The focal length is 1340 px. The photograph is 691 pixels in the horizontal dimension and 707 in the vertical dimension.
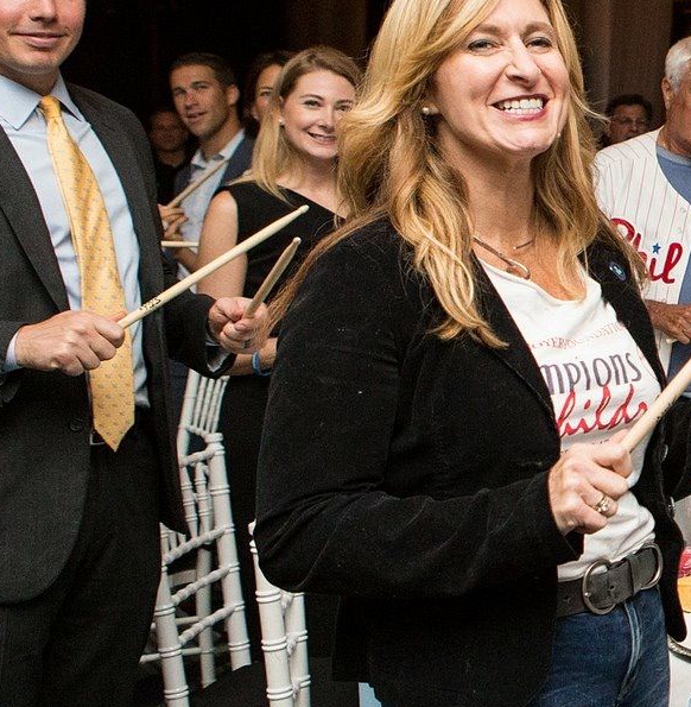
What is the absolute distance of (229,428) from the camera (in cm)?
318

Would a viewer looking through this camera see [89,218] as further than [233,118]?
No

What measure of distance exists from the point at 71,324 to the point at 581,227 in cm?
69

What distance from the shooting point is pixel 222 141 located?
187 inches

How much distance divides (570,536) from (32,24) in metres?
1.20

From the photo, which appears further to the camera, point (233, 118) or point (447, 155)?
point (233, 118)

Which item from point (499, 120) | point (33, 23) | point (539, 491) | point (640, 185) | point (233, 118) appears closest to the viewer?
point (539, 491)

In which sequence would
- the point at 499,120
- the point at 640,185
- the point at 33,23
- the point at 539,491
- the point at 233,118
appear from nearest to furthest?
the point at 539,491, the point at 499,120, the point at 33,23, the point at 640,185, the point at 233,118

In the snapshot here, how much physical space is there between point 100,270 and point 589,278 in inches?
32.4

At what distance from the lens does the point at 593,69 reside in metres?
8.94

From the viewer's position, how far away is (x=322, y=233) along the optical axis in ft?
9.23

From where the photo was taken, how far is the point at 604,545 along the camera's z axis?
141 cm

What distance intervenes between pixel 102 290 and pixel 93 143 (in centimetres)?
27

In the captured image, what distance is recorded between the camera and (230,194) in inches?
129

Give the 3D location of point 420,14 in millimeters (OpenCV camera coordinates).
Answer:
(79, -357, 1408)

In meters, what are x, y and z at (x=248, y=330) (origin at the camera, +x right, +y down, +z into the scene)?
(-0.15, -0.04, 2.16)

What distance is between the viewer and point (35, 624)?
1.97 m

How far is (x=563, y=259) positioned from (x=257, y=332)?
2.43 ft

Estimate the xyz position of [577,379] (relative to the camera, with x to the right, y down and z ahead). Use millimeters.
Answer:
(243, 27, 1396)

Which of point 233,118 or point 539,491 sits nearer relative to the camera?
point 539,491

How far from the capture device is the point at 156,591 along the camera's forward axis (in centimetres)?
220

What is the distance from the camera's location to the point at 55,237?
6.60 feet

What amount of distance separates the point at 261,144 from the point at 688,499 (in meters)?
1.61
